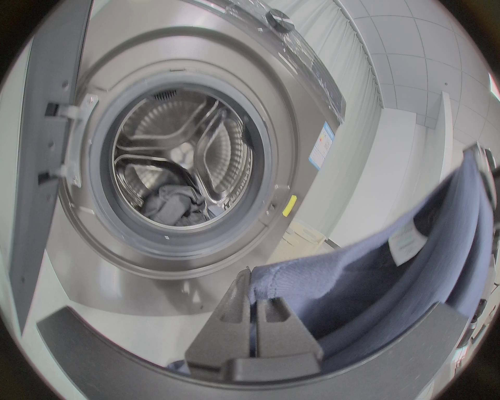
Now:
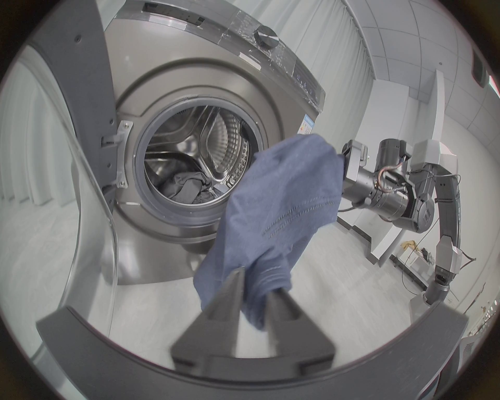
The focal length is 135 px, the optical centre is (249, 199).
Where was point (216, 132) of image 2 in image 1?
[219, 146]
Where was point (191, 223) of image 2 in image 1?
[162, 251]
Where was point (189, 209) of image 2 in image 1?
[164, 232]
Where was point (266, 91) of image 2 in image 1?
[280, 81]
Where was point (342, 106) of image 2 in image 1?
[351, 134]
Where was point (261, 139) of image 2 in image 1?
[269, 143]
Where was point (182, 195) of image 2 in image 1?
[164, 213]
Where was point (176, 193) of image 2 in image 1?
[158, 209]
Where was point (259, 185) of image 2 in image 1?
moved
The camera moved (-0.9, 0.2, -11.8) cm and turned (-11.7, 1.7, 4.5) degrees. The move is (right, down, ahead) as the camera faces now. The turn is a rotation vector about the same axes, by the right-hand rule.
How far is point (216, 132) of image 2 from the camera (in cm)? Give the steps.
Match in image 1: (219, 146)
Lens distortion: too large to triangulate
Depth by eye ~ 55.8 cm
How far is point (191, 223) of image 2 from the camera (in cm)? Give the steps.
Match in image 1: (162, 251)
Lens distortion: too large to triangulate
Depth by eye ~ 35.6 cm
